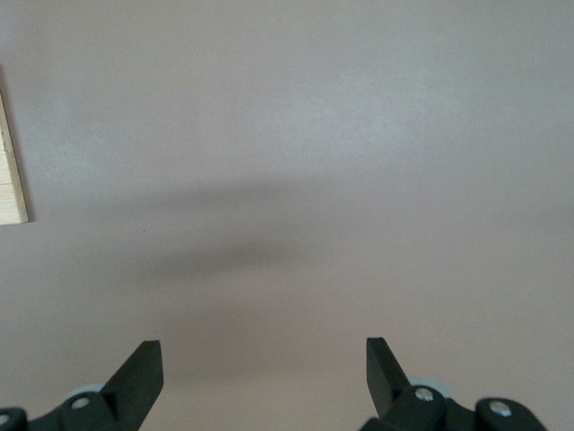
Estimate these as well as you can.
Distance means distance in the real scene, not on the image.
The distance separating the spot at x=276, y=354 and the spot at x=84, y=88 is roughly 52 centimeters.
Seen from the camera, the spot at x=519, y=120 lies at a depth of 51 centimeters.
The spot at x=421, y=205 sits 53 centimeters from the camera.
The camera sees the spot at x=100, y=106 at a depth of 52 centimeters.
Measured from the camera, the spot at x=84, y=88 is 52 centimeters away.
